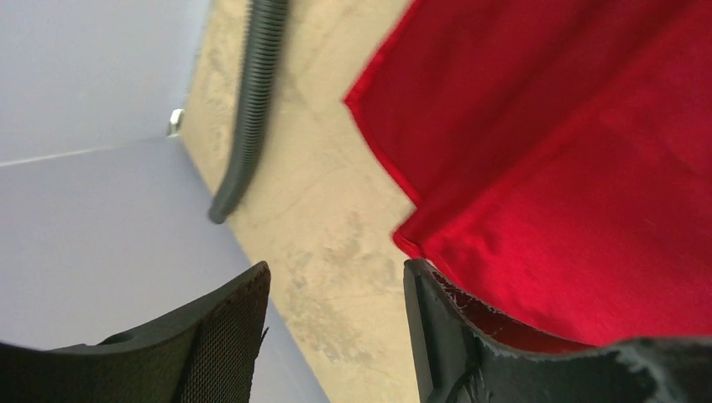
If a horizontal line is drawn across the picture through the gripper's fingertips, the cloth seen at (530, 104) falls above it.
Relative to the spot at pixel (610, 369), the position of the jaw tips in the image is higher.
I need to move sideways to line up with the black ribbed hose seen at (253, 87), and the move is 7.1 centimetres to the left.
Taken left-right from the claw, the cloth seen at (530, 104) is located 8.4 centimetres to the right.
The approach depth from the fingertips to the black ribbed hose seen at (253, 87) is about 15.8 centimetres.
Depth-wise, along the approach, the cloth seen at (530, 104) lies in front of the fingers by 6.0 centimetres.
